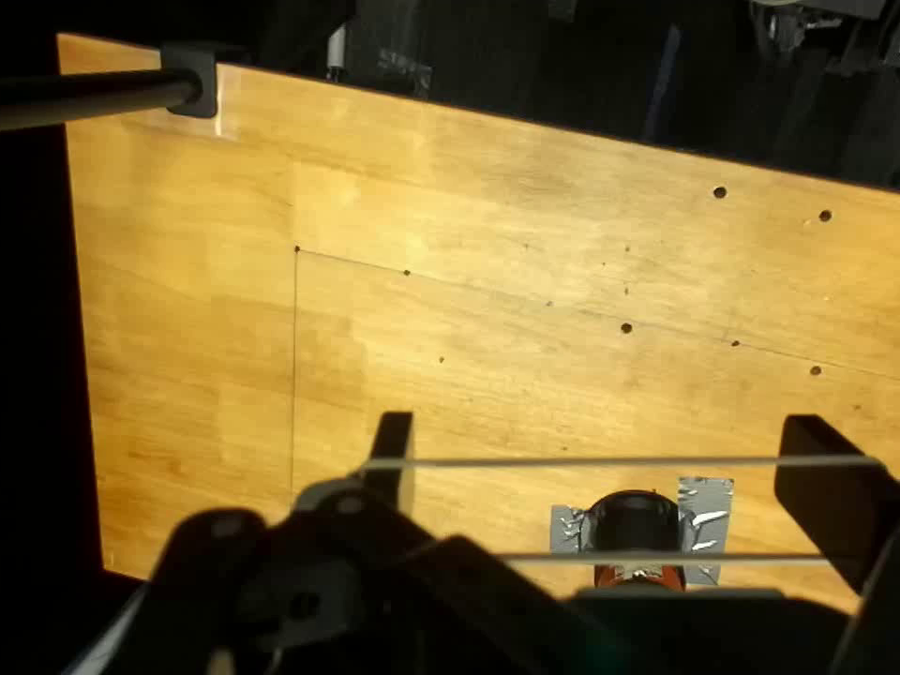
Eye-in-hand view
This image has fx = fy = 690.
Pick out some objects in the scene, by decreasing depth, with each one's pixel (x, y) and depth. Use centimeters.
silver duct tape: [566, 526], 68.4 cm
silver duct tape: [704, 503], 64.3 cm

